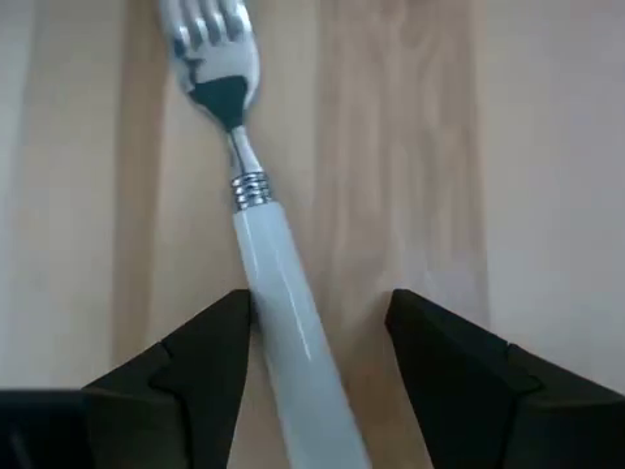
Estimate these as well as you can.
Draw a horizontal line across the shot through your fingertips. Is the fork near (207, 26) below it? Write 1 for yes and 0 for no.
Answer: 0
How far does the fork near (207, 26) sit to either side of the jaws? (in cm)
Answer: 3.1 cm left
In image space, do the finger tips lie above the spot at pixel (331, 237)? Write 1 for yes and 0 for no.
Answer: 0
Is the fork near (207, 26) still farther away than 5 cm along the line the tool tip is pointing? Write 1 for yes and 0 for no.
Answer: 0
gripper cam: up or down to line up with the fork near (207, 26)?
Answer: Up
